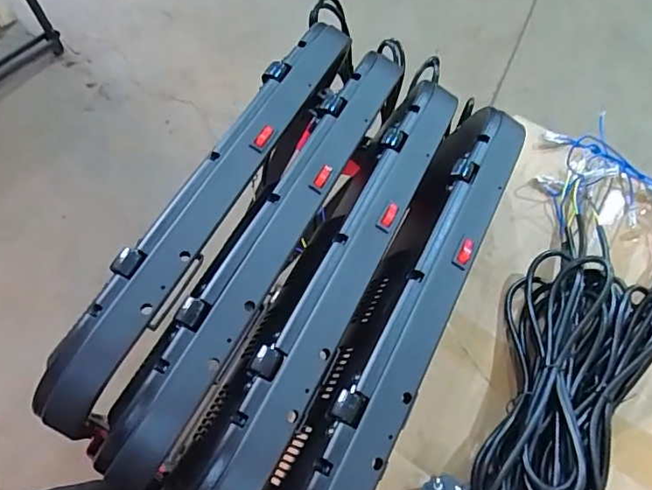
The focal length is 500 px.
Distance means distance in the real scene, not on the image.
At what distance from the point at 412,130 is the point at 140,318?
28.8 centimetres

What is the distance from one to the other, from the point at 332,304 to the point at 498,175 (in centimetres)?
19.7

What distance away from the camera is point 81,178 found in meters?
1.656

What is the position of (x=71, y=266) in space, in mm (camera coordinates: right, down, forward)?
(-798, 67, 1552)

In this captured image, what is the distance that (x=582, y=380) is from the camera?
18.58 inches

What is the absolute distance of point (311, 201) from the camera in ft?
1.411

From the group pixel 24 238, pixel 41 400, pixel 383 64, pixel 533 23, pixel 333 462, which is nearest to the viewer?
pixel 333 462

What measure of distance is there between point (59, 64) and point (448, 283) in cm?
194.6

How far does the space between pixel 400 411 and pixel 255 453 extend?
0.107 meters

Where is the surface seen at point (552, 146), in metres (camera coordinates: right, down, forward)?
(0.272, -0.118, 0.609)

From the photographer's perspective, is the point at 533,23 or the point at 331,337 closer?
the point at 331,337

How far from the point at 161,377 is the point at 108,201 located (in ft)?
4.408

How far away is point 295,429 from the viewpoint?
358 millimetres

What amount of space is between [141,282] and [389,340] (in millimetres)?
196

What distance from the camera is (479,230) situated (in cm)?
43.3

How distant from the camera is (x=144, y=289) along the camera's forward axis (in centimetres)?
38.4

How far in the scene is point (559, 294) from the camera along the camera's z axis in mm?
492

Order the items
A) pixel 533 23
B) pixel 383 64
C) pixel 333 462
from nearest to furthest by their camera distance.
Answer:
pixel 333 462 → pixel 383 64 → pixel 533 23

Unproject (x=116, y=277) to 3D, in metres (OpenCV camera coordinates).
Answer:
(-0.161, 0.025, 0.381)

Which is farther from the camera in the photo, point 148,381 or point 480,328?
point 480,328

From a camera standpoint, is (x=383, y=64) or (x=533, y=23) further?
(x=533, y=23)

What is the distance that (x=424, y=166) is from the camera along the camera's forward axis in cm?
46.1

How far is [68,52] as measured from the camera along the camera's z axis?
6.220ft
